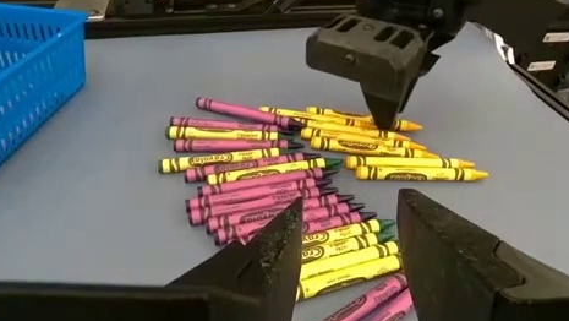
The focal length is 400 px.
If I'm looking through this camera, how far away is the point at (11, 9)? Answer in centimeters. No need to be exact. Close to 31 cm.
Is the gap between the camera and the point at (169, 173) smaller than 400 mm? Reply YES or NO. YES
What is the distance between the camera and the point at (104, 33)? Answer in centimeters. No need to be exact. 39 cm, roughly.
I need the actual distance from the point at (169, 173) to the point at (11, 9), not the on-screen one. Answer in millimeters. Looks like 193 mm.
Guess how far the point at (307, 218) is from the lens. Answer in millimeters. Around 231 mm.
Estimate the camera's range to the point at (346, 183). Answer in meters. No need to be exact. The camera is 0.26 m from the point at (346, 183).
